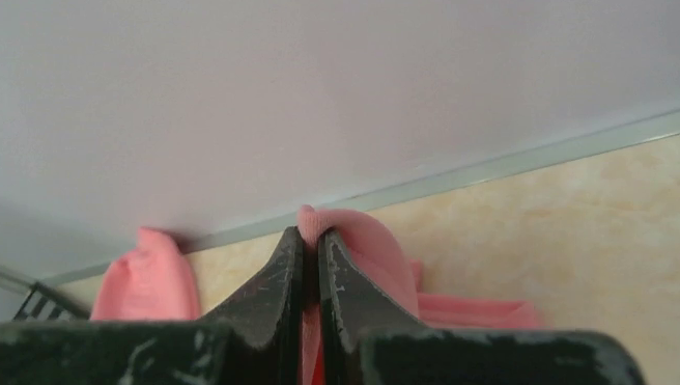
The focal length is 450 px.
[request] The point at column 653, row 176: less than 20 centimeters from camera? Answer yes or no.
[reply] No.
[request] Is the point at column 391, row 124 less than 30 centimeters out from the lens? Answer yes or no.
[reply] No.
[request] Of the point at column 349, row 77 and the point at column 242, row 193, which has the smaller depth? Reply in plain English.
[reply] That's the point at column 349, row 77.
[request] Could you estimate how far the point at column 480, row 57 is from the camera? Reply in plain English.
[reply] Approximately 35.0 centimeters.
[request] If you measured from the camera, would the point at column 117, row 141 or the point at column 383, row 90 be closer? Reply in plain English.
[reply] the point at column 383, row 90
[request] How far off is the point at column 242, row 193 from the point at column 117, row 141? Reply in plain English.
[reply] Just about 15.1 centimeters.
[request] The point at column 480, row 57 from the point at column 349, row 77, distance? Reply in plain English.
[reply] That's roughly 10.6 centimeters.
